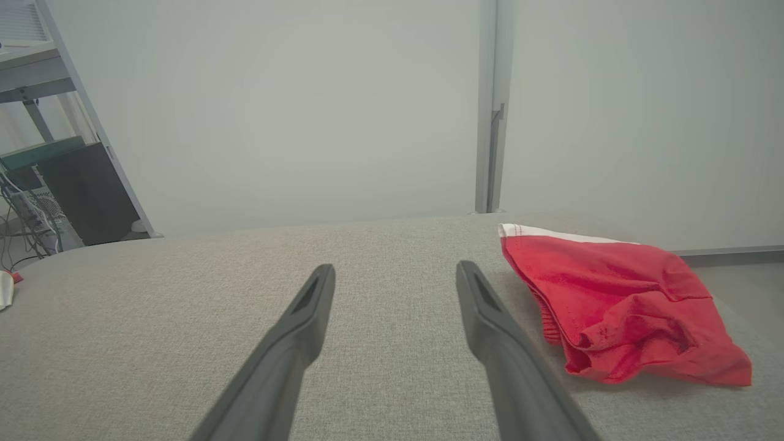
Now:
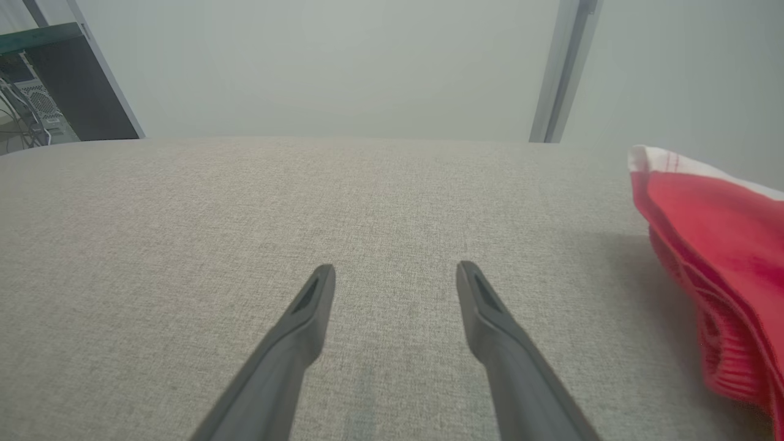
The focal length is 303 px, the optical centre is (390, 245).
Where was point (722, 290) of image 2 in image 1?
[537, 290]
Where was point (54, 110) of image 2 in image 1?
[57, 212]
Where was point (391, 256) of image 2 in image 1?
[377, 299]
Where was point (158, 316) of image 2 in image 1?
[240, 350]
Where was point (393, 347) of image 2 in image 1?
[383, 346]
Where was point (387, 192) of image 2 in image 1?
[370, 261]
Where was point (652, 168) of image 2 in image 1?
[507, 235]
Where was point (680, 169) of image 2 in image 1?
[523, 233]
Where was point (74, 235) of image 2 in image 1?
[158, 310]
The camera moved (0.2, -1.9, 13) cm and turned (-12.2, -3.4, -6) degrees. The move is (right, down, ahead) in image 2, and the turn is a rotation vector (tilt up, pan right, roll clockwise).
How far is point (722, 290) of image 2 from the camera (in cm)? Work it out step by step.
In image 1: (537, 290)
Lens distortion: too large to triangulate
Depth by eye ≈ 11.2 cm
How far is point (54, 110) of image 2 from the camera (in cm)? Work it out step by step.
In image 1: (57, 212)
Lens distortion: too large to triangulate
Depth by eye ≈ 109.7 cm
